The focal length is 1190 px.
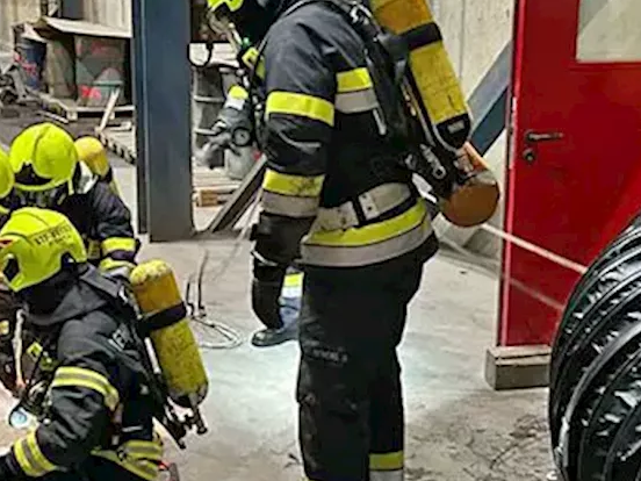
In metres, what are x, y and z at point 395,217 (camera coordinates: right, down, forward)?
(0.19, -0.06, 3.10)

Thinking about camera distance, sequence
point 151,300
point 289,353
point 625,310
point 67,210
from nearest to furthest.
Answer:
point 625,310 < point 151,300 < point 67,210 < point 289,353

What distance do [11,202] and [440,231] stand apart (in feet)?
13.0

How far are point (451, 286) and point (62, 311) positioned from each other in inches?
139

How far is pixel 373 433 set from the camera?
3376mm

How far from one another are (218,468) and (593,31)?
2456mm

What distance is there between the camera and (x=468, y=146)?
10.7 feet

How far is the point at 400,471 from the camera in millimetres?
3406

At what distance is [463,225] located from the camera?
333 centimetres

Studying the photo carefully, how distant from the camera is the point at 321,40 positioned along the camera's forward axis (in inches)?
117

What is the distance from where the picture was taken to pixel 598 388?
2.78 metres

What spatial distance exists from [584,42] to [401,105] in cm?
224

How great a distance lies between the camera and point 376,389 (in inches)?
131

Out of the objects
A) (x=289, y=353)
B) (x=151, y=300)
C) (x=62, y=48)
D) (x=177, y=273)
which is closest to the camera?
(x=151, y=300)

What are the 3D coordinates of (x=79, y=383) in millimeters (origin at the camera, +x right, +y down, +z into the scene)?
(-623, 371, 3064)

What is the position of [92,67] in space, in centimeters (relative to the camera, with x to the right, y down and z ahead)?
(-230, -173, 1209)

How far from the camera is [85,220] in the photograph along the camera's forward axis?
439cm

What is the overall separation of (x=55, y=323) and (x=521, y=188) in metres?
2.15

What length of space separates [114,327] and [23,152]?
1101 mm

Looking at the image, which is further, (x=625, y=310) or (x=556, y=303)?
(x=556, y=303)

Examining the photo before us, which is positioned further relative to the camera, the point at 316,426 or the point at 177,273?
the point at 177,273

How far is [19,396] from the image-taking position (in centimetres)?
437

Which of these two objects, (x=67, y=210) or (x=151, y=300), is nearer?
(x=151, y=300)
